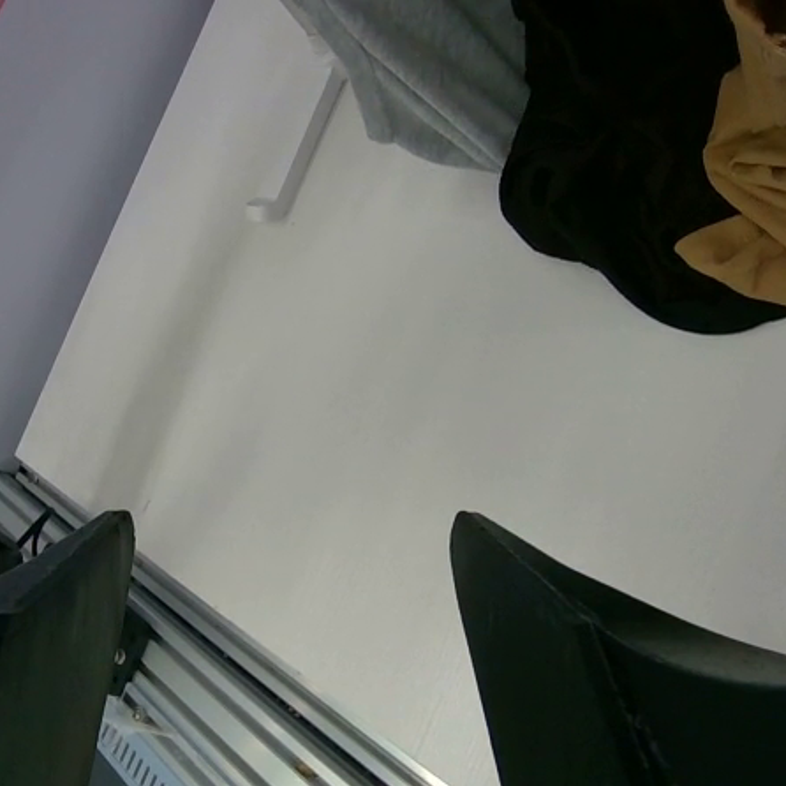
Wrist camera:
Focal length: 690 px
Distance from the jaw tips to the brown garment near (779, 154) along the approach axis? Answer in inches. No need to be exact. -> Approx. 9 in.
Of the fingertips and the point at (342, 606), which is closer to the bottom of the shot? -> The point at (342, 606).
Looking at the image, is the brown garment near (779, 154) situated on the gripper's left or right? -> Right.
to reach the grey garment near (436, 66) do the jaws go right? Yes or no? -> Yes.
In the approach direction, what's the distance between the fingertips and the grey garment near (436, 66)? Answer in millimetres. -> Approx. 322 mm.
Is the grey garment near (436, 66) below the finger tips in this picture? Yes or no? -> No.
